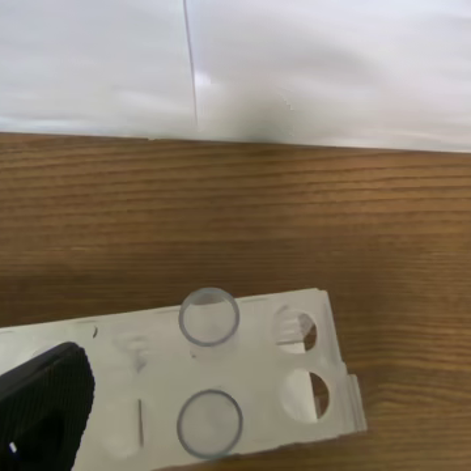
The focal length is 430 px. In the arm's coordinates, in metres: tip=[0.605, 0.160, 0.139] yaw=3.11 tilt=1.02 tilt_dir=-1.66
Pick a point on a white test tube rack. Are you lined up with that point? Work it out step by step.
White test tube rack: at (255, 373)
Going straight down, the gripper lands at: (275, 408)
Offset right in the picture ~ -0.007 m
Offset up in the picture ~ 0.012 m
Picture right, in the arm's axes = (cos(yaw), sin(yaw)) = (cos(3.11), sin(3.11)) = (-1.000, 0.032)
Picture up, in the arm's axes = (-sin(yaw), cos(yaw)) = (-0.032, -1.000)
Move = offset right * picture right + offset up * picture up = -0.007 * (-1.000, 0.032) + 0.012 * (-0.032, -1.000) = (0.007, -0.012) m
Target = tip + move = (0.605, 0.160) + (0.007, -0.012) = (0.612, 0.148) m
Distance to move = sqrt(0.007**2 + (-0.012)**2) = 0.014 m
Lined up (within 0.02 m)? 0.014 < 0.02, so yes
